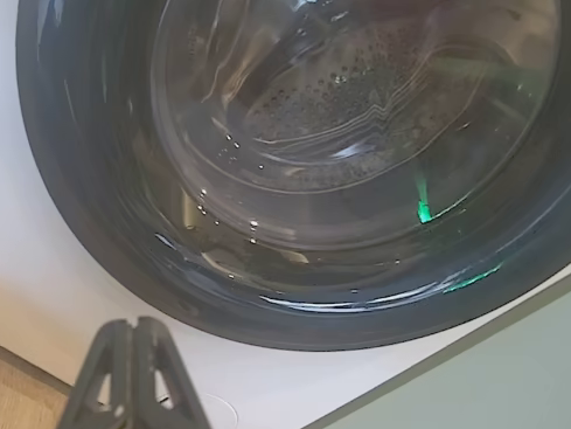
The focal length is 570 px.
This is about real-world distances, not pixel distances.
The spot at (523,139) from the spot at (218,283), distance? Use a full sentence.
Measured point to point, the spot at (523,139) and the spot at (218,283) are 269 millimeters apart.
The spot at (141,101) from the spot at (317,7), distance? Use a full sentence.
Measured point to point, the spot at (141,101) and the spot at (317,7) are 147 millimeters apart.
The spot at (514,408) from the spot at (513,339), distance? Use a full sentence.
Measured point to point, the spot at (514,408) and the spot at (513,339) are 125 millimeters apart.
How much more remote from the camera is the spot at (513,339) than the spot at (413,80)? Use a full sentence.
Along the optical axis, the spot at (513,339) is offset behind the spot at (413,80) by 173 millimeters.
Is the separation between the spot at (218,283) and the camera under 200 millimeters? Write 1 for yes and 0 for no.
0
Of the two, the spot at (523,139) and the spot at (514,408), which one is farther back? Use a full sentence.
Comparing how far the spot at (523,139) and the spot at (514,408) are from the camera, the farther is the spot at (514,408).
